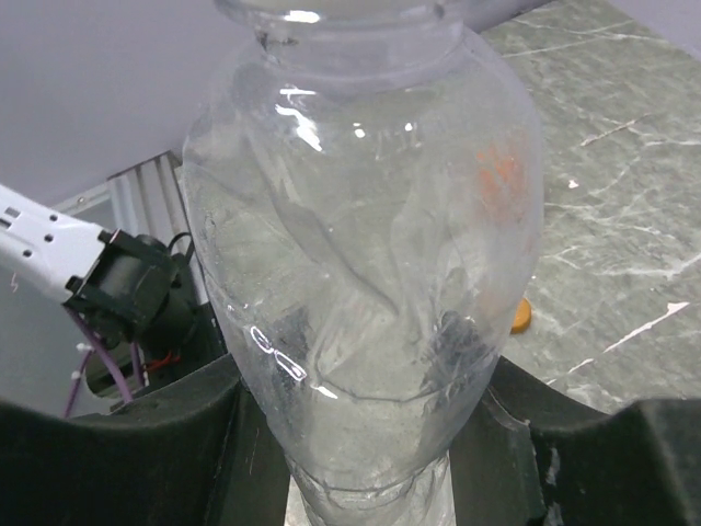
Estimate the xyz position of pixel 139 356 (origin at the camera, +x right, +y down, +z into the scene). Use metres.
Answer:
(-0.217, 0.097, 0.511)

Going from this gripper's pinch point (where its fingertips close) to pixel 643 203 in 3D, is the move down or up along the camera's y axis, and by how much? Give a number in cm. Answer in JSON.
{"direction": "up", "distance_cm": 8.5}

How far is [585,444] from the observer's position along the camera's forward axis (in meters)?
0.042

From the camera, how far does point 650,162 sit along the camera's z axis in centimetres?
52.9

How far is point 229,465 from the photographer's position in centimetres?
8.0

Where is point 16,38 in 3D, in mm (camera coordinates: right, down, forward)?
(-359, -242, 543)

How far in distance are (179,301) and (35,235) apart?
0.150 m

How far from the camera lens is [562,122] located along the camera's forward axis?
1.941 feet

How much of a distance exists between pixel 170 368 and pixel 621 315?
0.465 m

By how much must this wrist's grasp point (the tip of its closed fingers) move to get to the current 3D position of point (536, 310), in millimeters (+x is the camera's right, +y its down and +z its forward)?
(180, 30, 317)

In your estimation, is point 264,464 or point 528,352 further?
point 528,352

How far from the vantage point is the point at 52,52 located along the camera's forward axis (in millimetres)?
565

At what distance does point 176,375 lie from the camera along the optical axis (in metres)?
0.515

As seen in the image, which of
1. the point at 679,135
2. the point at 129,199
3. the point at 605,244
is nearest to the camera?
the point at 605,244

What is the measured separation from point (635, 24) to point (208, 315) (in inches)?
28.29

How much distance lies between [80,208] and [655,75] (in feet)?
2.661

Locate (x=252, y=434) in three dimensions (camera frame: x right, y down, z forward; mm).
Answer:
(-18, 32, 92)

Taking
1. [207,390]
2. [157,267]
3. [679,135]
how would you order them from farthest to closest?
[679,135], [157,267], [207,390]

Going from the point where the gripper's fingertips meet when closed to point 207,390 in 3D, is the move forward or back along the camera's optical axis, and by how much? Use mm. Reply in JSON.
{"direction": "back", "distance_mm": 63}

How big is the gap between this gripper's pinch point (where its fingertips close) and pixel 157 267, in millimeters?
349

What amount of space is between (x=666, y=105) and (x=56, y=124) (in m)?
0.776

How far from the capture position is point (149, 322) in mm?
455

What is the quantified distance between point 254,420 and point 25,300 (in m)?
0.656

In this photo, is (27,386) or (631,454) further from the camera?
(27,386)

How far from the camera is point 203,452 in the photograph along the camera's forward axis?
6.9 centimetres

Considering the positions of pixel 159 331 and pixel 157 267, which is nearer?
pixel 157 267

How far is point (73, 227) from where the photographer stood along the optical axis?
412 mm
